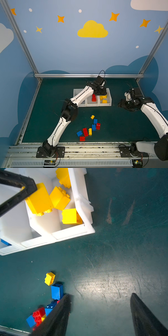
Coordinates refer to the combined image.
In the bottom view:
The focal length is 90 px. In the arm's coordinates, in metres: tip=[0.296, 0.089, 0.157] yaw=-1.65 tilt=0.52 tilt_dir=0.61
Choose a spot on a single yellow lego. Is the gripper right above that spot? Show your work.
Single yellow lego: at (49, 278)
Going straight down, the gripper lands at: (117, 264)
Error right in the picture ~ -0.203 m
Error up in the picture ~ -0.056 m
Picture right, in the arm's axes = (cos(yaw), sin(yaw)) = (cos(-1.65), sin(-1.65)) = (-0.079, -0.997)
Picture up, in the arm's axes = (-sin(yaw), cos(yaw)) = (0.997, -0.079)
Move = error right * picture right + error up * picture up = -0.203 * (-0.079, -0.997) + (-0.056) * (0.997, -0.079) = (-0.040, 0.207) m
Target = tip + move = (0.296, 0.089) + (-0.040, 0.207) = (0.256, 0.296) m
Length of the move = sqrt((-0.040)**2 + 0.207**2) = 0.211 m
Lined up (within 0.02 m)? 0.211 >= 0.02, so no
